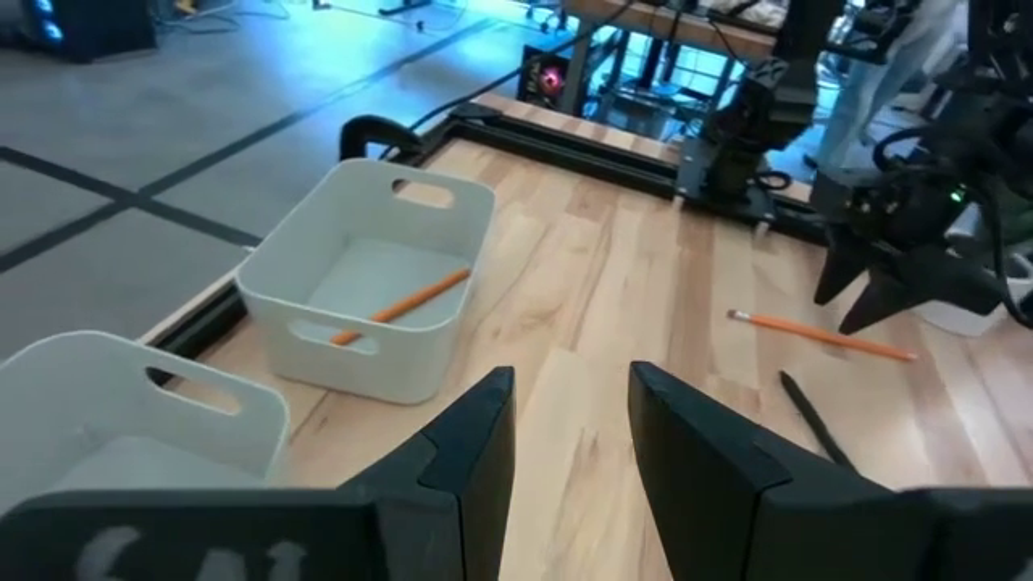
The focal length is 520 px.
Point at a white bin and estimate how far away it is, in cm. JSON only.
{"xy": [363, 244], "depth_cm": 49.1}
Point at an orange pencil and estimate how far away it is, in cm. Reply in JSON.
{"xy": [410, 305], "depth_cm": 43.5}
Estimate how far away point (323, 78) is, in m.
2.912
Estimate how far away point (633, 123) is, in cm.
283.7
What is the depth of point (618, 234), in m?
0.587
